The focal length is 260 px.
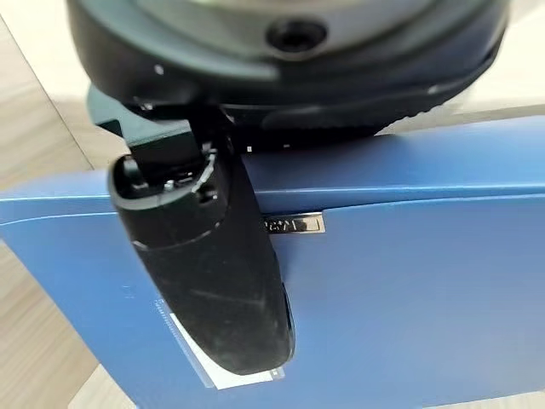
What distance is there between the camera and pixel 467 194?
0.267 feet

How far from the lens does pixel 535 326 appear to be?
0.12 metres

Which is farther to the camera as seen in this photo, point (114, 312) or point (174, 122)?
point (114, 312)

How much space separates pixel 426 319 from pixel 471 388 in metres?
0.08

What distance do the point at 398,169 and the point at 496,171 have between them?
3.0 centimetres

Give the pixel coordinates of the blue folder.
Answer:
(409,282)

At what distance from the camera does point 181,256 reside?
0.202ft

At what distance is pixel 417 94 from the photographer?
5.6 cm

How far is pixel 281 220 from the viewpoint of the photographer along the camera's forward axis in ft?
0.28

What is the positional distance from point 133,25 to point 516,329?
0.18 metres

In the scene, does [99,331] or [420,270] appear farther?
[99,331]

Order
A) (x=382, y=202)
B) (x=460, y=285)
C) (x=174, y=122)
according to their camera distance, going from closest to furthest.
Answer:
(x=174, y=122)
(x=382, y=202)
(x=460, y=285)

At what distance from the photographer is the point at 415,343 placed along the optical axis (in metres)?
0.13

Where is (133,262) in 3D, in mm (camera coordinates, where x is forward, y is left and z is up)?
(101, 54, -19)

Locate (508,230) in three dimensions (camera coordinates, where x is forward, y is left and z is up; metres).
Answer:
(0.088, -0.082, -0.006)

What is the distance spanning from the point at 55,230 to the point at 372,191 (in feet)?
0.37

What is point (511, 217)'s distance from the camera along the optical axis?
3.34 inches

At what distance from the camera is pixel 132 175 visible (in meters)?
0.06
